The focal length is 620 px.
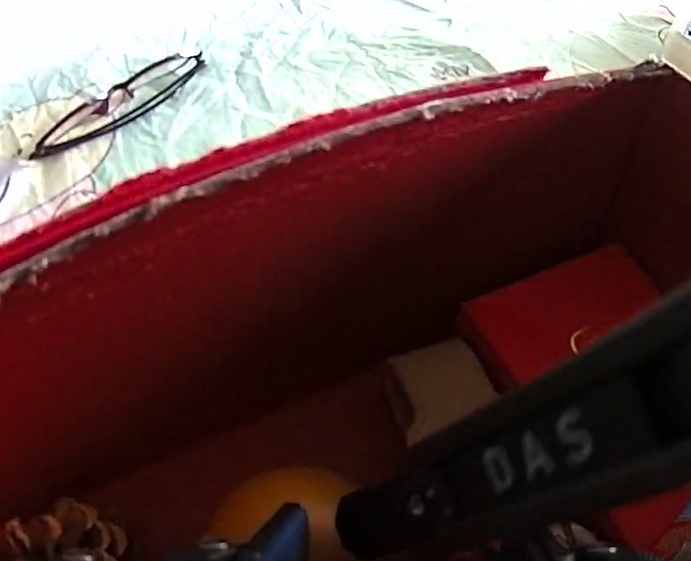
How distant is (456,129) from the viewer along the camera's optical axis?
175 mm

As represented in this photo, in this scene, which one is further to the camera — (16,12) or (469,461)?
(16,12)

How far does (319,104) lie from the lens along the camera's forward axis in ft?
1.273

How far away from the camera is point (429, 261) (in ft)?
0.700

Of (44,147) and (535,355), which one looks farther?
(44,147)

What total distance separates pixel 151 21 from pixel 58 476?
401mm

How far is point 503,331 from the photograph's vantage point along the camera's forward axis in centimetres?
21.9

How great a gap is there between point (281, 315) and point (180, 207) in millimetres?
61

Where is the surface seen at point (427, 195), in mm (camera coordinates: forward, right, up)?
(189, 25, 27)

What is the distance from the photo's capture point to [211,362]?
20.0cm

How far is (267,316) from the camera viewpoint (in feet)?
0.642

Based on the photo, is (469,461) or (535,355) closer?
(469,461)

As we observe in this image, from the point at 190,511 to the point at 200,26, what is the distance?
0.392m

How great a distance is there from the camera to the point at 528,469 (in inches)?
2.87

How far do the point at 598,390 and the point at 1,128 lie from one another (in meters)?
0.456

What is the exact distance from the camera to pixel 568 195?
0.223m

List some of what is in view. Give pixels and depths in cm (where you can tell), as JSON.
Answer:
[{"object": "gourd", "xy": [274, 498]}, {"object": "red box", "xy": [245, 282], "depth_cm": 18.1}]

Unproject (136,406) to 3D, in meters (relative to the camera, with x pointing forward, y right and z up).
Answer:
(0.198, -0.071, -0.041)
